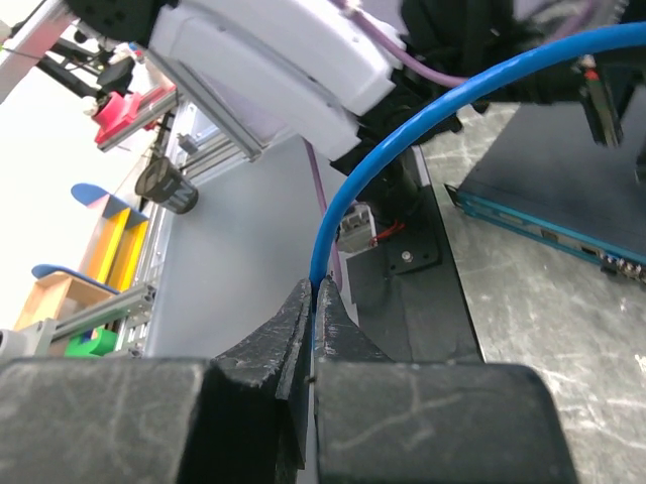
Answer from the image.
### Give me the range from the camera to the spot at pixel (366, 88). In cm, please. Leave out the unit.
31.7

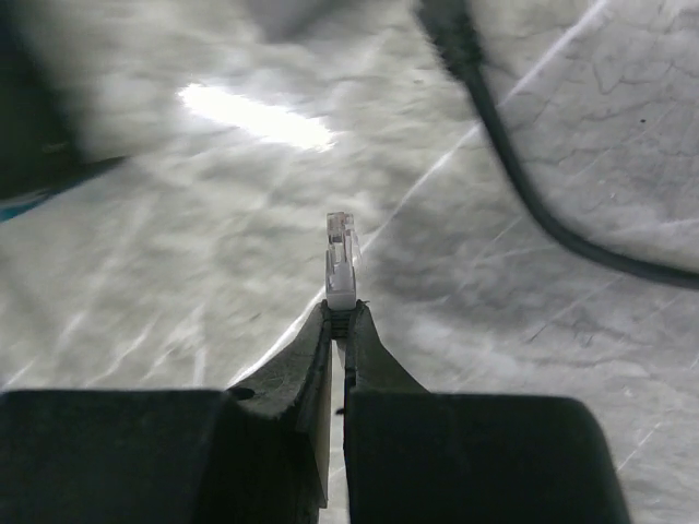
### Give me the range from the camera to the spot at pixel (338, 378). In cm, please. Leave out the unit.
8.3

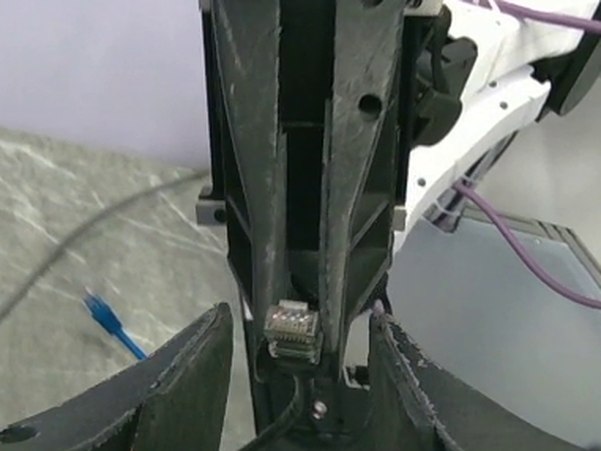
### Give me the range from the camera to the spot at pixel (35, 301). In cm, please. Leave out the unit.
48.4

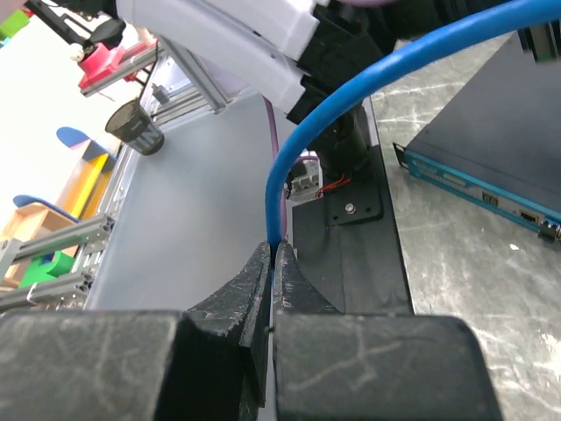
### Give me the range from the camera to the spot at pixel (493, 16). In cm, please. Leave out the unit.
8.0

